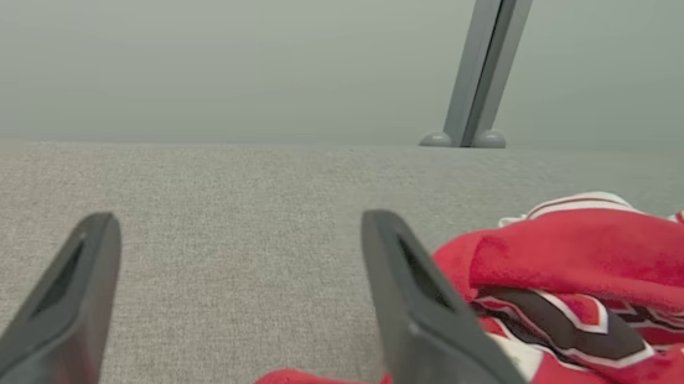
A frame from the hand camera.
Tell me the distance from the camera to the surface at x=609, y=372. Use cm. 23.5 cm
Tell me the distance from the camera to the surface at x=621, y=16. Use cm. 75.1 cm
How far into the scene is the surface at x=253, y=374, counting from the camera in cm? 24.8 cm
